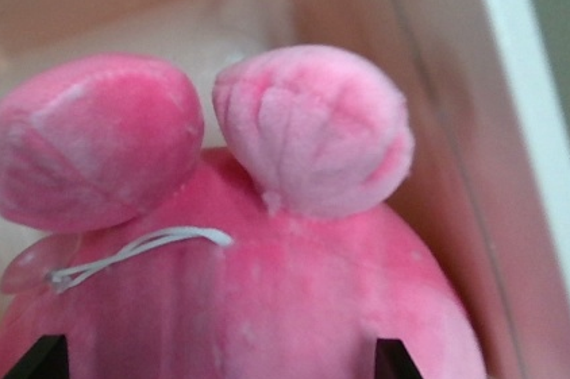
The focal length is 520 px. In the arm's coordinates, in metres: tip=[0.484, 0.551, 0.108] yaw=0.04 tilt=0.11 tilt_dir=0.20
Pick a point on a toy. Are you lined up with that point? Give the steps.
Toy: pixel (220, 283)
Spot straight below the gripper: (226, 351)
Error right in the image ~ -0.001 m
Error up in the image ~ 0.021 m
Image right, in the arm's axes = (cos(yaw), sin(yaw)) = (cos(0.04), sin(0.04)) = (0.999, 0.040)
Image up, in the arm's axes = (-sin(yaw), cos(yaw)) = (-0.040, 0.999)
Move = error right * image right + error up * image up = -0.001 * (0.999, 0.040) + 0.021 * (-0.040, 0.999) = (-0.002, 0.021) m
New position = tip + move = (0.484, 0.551) + (-0.002, 0.021) = (0.482, 0.572) m
Length of the move = sqrt((-0.002)**2 + 0.021**2) = 0.021 m
Lined up (within 0.02 m)? 0.021 >= 0.02, so no
